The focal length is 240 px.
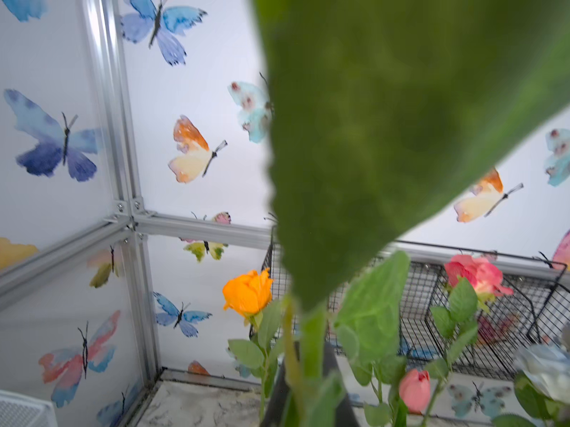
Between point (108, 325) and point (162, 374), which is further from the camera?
point (162, 374)

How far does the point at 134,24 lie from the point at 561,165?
2.459 ft

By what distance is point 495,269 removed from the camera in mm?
309

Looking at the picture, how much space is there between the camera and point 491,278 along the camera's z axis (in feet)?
1.01

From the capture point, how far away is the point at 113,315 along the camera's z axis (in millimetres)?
510

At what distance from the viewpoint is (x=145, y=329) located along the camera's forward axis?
57.8 centimetres

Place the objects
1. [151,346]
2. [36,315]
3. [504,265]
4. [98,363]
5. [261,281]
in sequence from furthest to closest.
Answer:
[151,346] > [98,363] > [504,265] > [36,315] > [261,281]

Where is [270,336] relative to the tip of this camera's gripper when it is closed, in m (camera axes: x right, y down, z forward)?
(-0.025, 0.094, 0.211)

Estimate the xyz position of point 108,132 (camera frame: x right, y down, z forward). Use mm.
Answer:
(-299, -131, 444)

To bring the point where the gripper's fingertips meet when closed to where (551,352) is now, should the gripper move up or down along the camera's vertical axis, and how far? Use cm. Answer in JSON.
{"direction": "down", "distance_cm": 10.4}

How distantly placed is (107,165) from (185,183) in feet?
0.43

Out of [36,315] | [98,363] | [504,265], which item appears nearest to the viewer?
[36,315]

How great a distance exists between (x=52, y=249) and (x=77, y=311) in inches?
5.25

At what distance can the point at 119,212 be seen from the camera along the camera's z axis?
1.581 ft

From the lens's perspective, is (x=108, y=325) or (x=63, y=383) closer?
(x=63, y=383)

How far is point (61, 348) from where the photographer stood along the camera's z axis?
0.43 metres

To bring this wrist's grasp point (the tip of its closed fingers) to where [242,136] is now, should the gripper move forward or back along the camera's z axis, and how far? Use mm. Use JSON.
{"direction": "forward", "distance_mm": 347}

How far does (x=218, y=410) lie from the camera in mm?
548

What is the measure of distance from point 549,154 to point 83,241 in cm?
78.5

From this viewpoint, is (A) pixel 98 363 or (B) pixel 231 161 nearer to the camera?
(B) pixel 231 161

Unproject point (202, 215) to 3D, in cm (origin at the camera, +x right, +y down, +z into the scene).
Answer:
(-16.2, 0.5, 50.1)

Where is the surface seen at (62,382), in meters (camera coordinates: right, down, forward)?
(-0.373, 0.267, 0.436)

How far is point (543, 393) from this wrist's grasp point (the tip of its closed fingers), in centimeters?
36.7

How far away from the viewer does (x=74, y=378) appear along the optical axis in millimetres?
456

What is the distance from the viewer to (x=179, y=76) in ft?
1.38

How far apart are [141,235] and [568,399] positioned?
679 mm

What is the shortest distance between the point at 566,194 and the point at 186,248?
73.9cm
